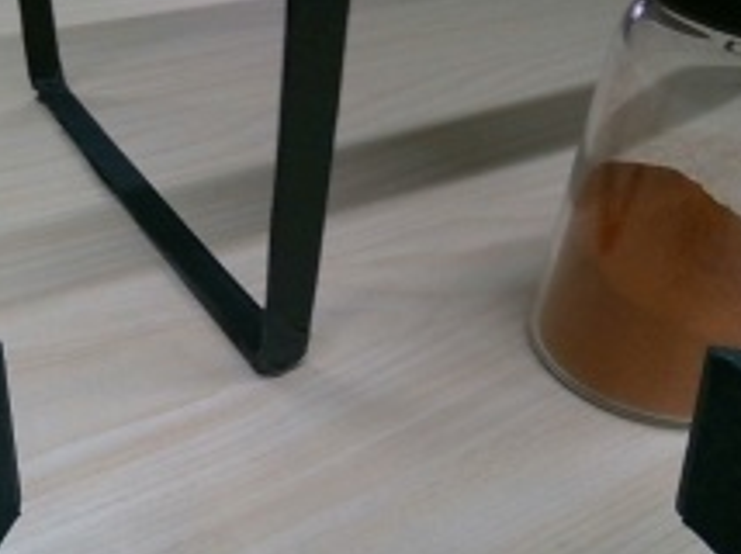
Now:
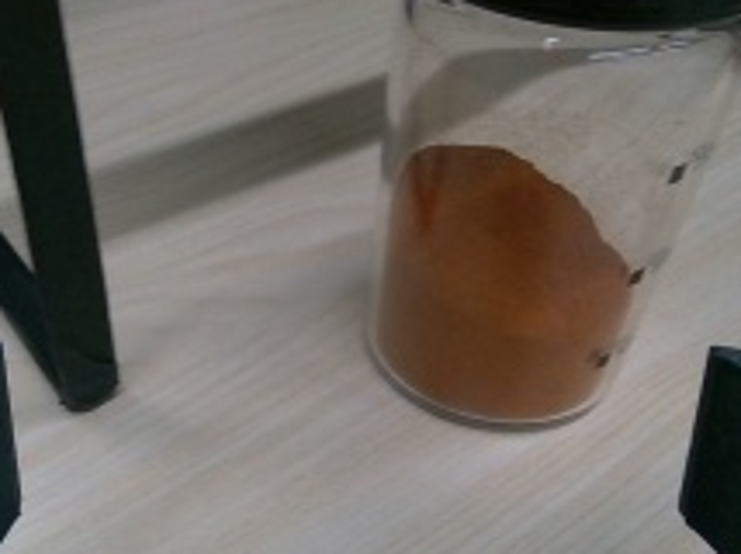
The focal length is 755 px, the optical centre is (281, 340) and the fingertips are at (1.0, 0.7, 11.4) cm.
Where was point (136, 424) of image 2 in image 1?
[321, 391]
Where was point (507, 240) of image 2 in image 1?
[677, 251]
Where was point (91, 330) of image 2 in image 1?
[300, 300]
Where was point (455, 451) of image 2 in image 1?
[620, 441]
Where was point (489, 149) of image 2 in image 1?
[662, 169]
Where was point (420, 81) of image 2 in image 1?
[627, 95]
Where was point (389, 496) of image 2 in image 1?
[557, 474]
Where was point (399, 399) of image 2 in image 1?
[564, 391]
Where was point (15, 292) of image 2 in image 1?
[201, 266]
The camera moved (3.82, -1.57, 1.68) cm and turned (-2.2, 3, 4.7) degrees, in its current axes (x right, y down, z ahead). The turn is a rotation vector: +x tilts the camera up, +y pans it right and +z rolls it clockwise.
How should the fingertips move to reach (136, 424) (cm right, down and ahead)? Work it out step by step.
Match in image 1: (321, 391)
Lens distortion: small
Without the rotation = (321, 391) rotated by (2.2, -3, -4.7) degrees = (284, 360)
Parallax in x = 284 − 136 = 148 px
Pixels from centre = 284 − 281 = 3 px
Depth = (focal length × move right − pixels from centre × move ahead) / parallax = (755 × 3.82 − 3 × 1.68) / 148 = (2884.1 − 5.04) / 148 = 2879.06 / 148 = 19.5 cm
Right of the camera = (x − centre x) × depth / focal length = (136 − 281) × 19.5 / 755 = -3.7 cm
Down from the camera = (y − centre y) × depth / focal length = (424 − 340) × 19.5 / 755 = 2.2 cm
Offset = (right, down, depth) − fingertips = (-3.7, 2.2, 19.5) − (1.0, 0.7, 11.4) = (-4.7, 1.5, 8.1) cm
Between the fingers? no
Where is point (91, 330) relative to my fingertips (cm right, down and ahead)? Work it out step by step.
Match in image 1: (300, 300)
Lens distortion: small
Without the rotation = (300, 300) rotated by (2.2, -3, -4.7) degrees = (256, 271)
Parallax in x = 256 − 91 = 165 px
Pixels from centre = 256 − 281 = -25 px
Depth = (focal length × move right − pixels from centre × move ahead) / parallax = (755 × 3.82 − (-25) × 1.68) / 165 = (2884.1 − (-42)) / 165 = 2926.1 / 165 = 17.7 cm
Right of the camera = (x − centre x) × depth / focal length = (91 − 281) × 17.7 / 755 = -4.5 cm
Down from the camera = (y − centre y) × depth / focal length = (330 − 340) × 17.7 / 755 = -0.2 cm
Offset = (right, down, depth) − fingertips = (-4.5, -0.2, 17.7) − (1.0, 0.7, 11.4) = (-5.5, -0.9, 6.3) cm
Between the fingers? no
